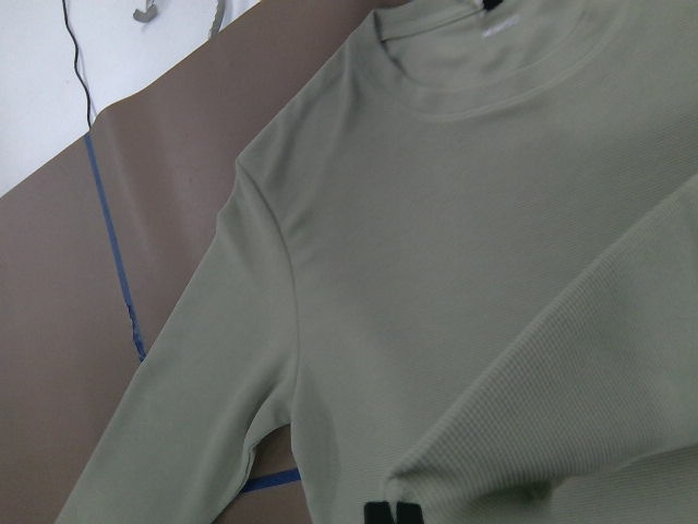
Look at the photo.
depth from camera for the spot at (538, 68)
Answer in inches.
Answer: 13.5 inches
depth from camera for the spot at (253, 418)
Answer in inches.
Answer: 17.4 inches
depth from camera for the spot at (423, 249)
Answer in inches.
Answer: 14.8 inches
